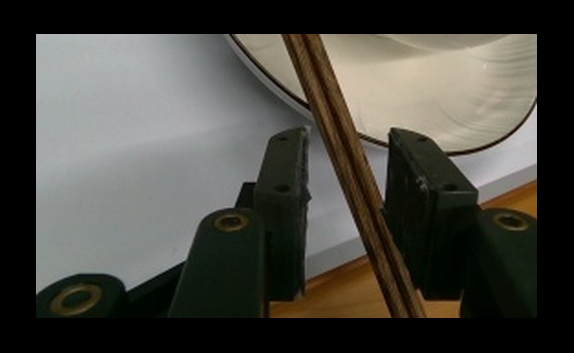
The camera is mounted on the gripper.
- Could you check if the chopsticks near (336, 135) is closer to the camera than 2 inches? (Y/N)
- N
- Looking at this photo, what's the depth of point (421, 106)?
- It's roughly 6.9 inches from the lens.
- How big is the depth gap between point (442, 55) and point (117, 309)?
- About 5.0 inches further away.
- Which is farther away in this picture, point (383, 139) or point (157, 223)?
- It's point (383, 139).
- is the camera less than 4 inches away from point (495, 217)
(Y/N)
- Y
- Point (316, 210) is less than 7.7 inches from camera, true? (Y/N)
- Y
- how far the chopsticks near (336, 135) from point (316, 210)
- I'd say 2.0 inches.
